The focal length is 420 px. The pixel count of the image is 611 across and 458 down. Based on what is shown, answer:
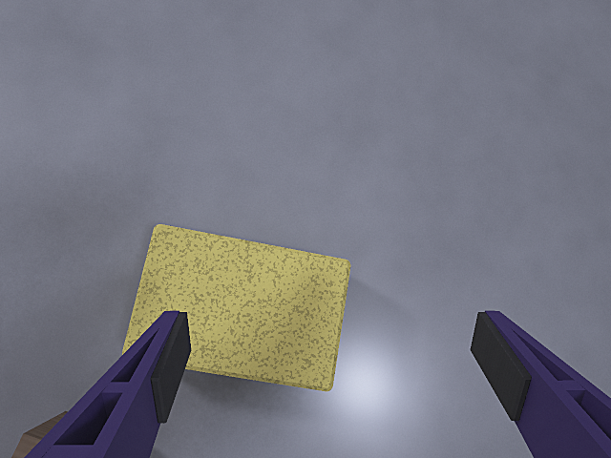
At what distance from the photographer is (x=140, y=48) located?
0.825 feet

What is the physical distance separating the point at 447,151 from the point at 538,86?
8.4cm

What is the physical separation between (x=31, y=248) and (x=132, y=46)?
0.13m

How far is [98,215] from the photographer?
22.9 centimetres

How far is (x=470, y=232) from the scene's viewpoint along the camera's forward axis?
0.26 meters

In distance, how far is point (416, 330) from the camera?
0.24 m

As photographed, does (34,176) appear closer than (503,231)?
Yes

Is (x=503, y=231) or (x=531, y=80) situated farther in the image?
(x=531, y=80)

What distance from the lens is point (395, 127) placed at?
0.862 ft

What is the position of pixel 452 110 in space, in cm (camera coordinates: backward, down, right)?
(-27.0, -7.6, 9.5)

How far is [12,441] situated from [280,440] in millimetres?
129

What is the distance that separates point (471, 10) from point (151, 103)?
22.0 centimetres

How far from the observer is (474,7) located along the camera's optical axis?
0.945 feet

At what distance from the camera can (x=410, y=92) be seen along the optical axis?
26.9 cm

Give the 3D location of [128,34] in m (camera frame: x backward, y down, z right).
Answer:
(-0.252, -0.116, -0.106)

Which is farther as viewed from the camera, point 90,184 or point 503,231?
point 503,231

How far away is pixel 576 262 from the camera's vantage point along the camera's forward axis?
10.26 inches
